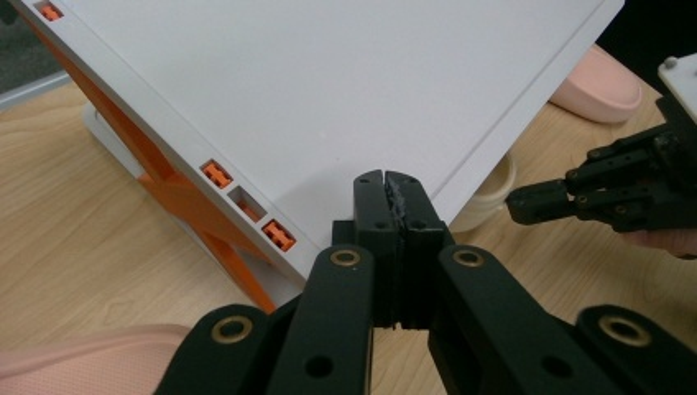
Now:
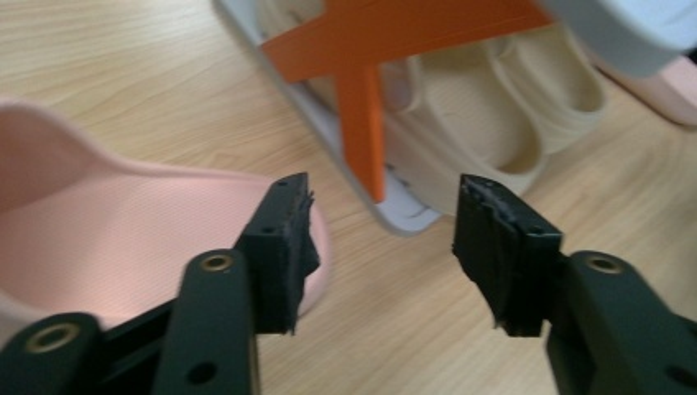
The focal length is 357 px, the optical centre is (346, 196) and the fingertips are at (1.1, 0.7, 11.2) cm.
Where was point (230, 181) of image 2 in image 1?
[119, 347]
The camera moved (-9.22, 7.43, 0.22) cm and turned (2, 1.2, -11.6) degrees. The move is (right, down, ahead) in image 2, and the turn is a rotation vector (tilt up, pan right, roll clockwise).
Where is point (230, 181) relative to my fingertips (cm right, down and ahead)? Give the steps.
Same point in image 1: (119, 347)
Lens distortion: small
Corrected for the turn = (119, 347) rotated by (-2, -1.2, 11.6) degrees = (77, 313)
Parallax in x = 77 − 230 = -153 px
Pixels from centre = 77 − 346 = -269 px
Depth = (focal length × move right − pixels from centre × move ahead) / parallax = (357 × (-9.22) − (-269) × 0.22) / (-153) = (-3291.54 − (-59.18)) / (-153) = -3232.36 / (-153) = 21.1 cm
Right of the camera = (x − centre x) × depth / focal length = (230 − 346) × 21.1 / 357 = -6.9 cm
Down from the camera = (y − centre y) × depth / focal length = (181 − 196) × 21.1 / 357 = -0.9 cm
Offset = (right, down, depth) − fingertips = (-6.9, -0.9, 21.1) − (1.1, 0.7, 11.2) = (-8.0, -1.6, 9.9) cm
Between the fingers? no
